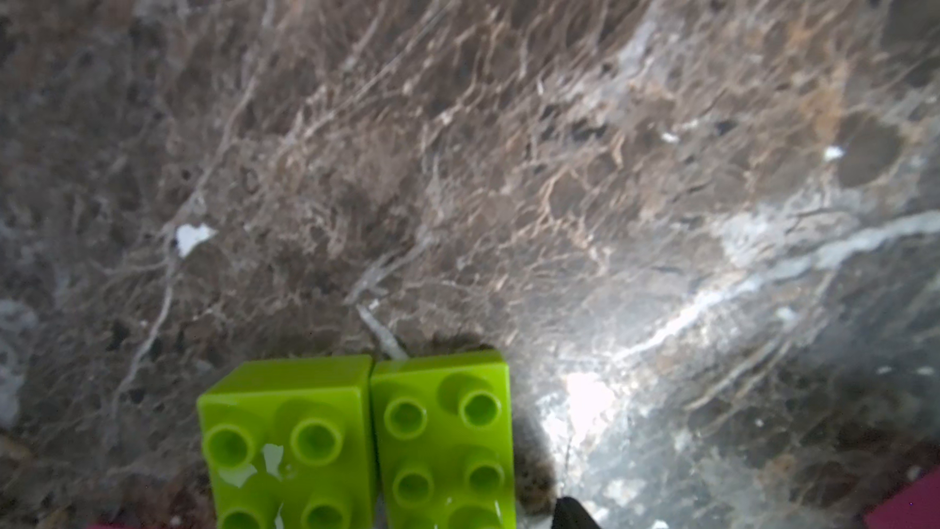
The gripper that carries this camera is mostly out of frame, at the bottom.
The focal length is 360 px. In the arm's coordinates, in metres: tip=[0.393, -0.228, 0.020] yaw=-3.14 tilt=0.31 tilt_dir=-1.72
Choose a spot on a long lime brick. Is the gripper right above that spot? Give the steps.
Long lime brick: pixel (450, 487)
Where the gripper would land: (443, 513)
Offset right in the picture ≈ 0.001 m
Offset up in the picture ≈ 0.014 m
Picture right, in the arm's axes = (cos(yaw), sin(yaw)) = (cos(-3.14), sin(-3.14)) = (-1.000, -0.002)
Picture up, in the arm's axes = (-sin(yaw), cos(yaw)) = (0.002, -1.000)
Move = offset right · picture right + offset up · picture up = 0.001 · (-1.000, -0.002) + 0.014 · (0.002, -1.000) = (-0.001, -0.014) m
Target = tip + move = (0.393, -0.228) + (-0.001, -0.014) = (0.392, -0.242) m
Distance to move = √((-0.001)² + (-0.014)²) = 0.014 m
Lined up (within 0.02 m)? 0.014 < 0.02, so yes
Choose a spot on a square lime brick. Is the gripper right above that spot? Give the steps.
Square lime brick: pixel (289, 460)
Where the gripper would land: (443, 513)
Offset right in the picture ≈ -0.031 m
Offset up in the picture ≈ 0.026 m
Picture right, in the arm's axes = (cos(yaw), sin(yaw)) = (cos(-3.14), sin(-3.14)) = (-1.000, -0.002)
Picture up, in the arm's axes = (-sin(yaw), cos(yaw)) = (0.002, -1.000)
Move = offset right · picture right + offset up · picture up = -0.031 · (-1.000, -0.002) + 0.026 · (0.002, -1.000) = (0.031, -0.026) m
Target = tip + move = (0.393, -0.228) + (0.031, -0.026) = (0.424, -0.254) m
Distance to move = √(0.031² + (-0.026)²) = 0.040 m
Lined up (within 0.02 m)? 0.040 ≥ 0.02, so no
